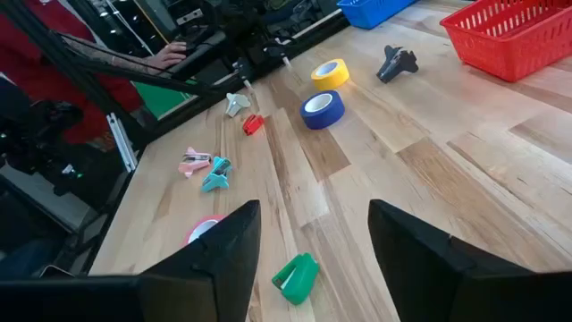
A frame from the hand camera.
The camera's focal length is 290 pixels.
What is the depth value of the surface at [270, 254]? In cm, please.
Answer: Its depth is about 28.6 cm.
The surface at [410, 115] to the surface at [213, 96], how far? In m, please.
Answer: Best guess: 0.520 m.
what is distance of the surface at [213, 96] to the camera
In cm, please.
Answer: Somewhere near 72.3 cm.
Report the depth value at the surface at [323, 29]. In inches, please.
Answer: 27.9 in.
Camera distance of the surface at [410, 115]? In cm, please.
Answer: Approximately 33.8 cm.
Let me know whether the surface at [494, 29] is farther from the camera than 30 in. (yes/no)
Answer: No.
